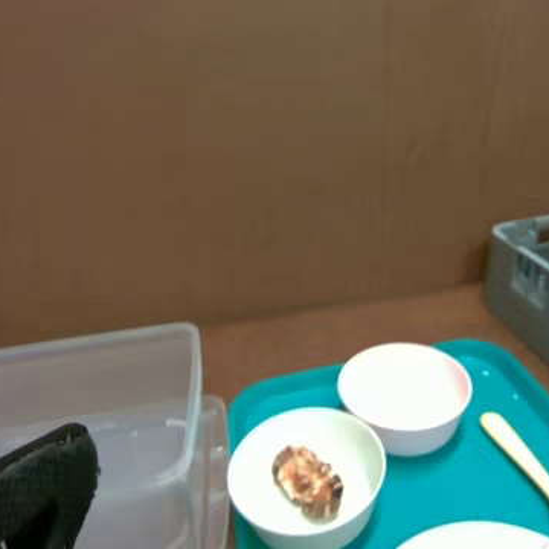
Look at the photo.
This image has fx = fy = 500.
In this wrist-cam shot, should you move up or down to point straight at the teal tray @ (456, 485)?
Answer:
Down
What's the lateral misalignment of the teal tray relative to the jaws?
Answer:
100mm right
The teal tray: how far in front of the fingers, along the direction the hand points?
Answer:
216mm
